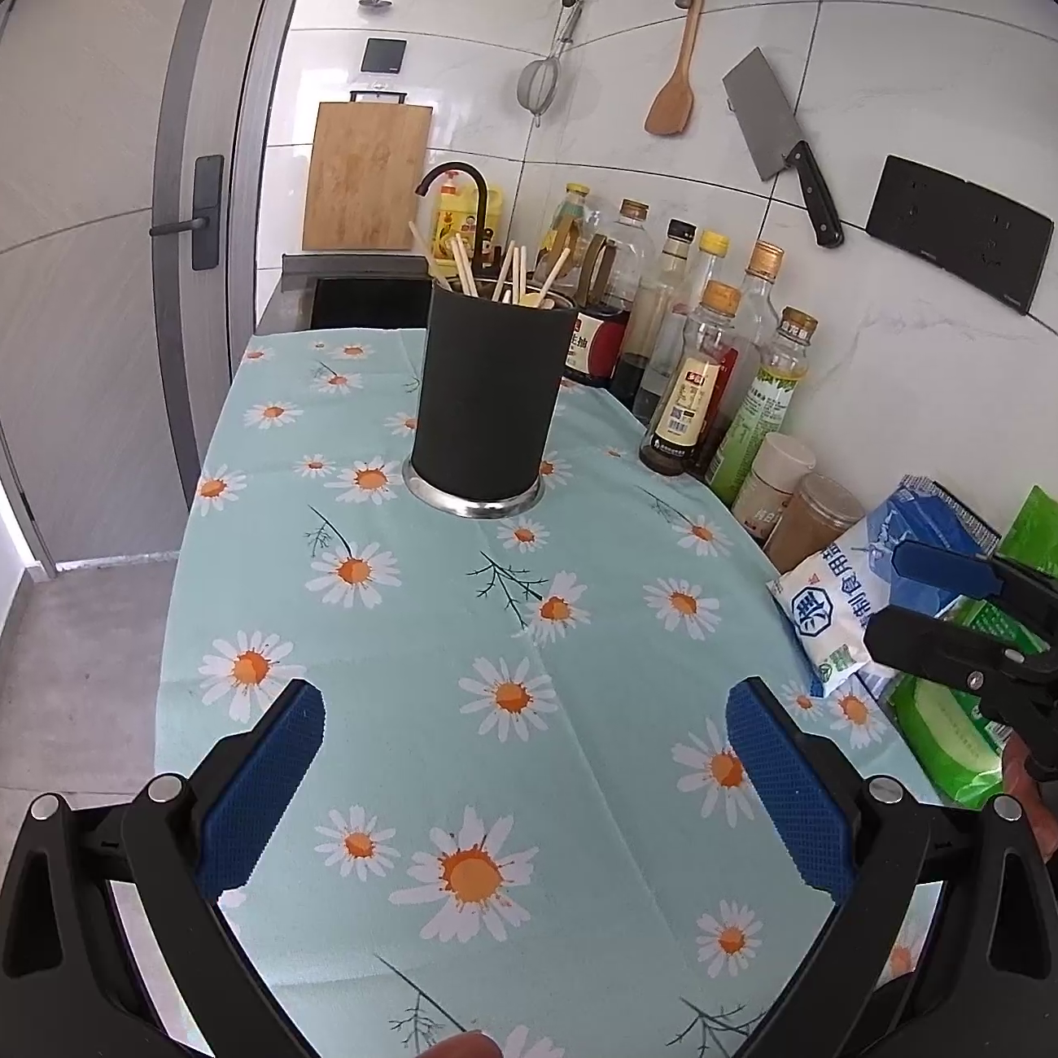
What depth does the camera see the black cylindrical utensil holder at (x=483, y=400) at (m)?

Somewhere near 0.336 meters.

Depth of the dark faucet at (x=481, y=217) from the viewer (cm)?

Depth: 88.9 centimeters.

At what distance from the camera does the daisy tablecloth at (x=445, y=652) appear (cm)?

Estimated at 28.7 centimeters.

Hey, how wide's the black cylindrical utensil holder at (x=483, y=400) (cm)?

Best guess: 9.9 centimeters.

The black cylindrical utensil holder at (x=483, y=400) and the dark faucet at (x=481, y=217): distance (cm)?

About 80.7 centimeters.

